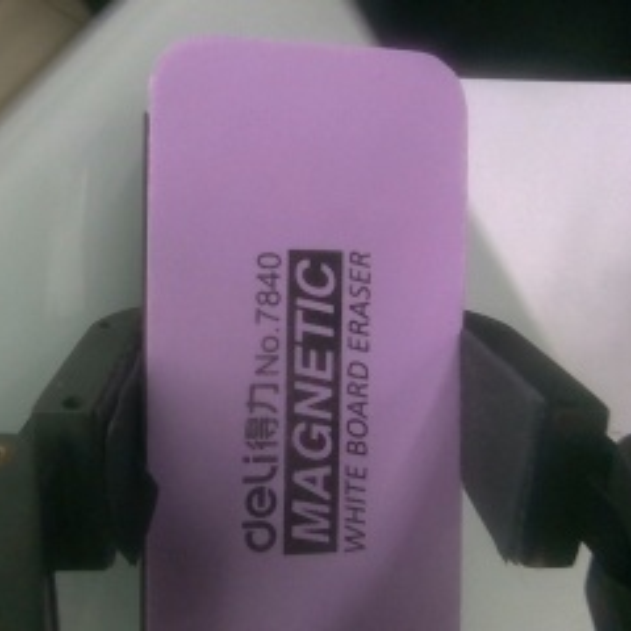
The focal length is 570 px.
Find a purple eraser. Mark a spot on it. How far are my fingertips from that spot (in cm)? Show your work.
Where the fingertips would meet: pixel (288, 353), depth: about 11.4 cm
Purple eraser: pixel (306, 187), depth: about 8.4 cm
Ahead = object depth - fingertip depth = 8.4 - 11.4 = -3.0 cm
Right of the fingertips: about 0.0 cm
Down from the fingertips: about -2.6 cm
Total distance = sqrt(ahead^2 + right^2 + down^2) = sqrt((-3.0)^2 + 0.0^2 + (-2.6)^2) = 4.0 cm
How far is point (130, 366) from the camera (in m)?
0.08
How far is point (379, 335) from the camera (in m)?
0.08
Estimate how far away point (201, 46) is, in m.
0.08
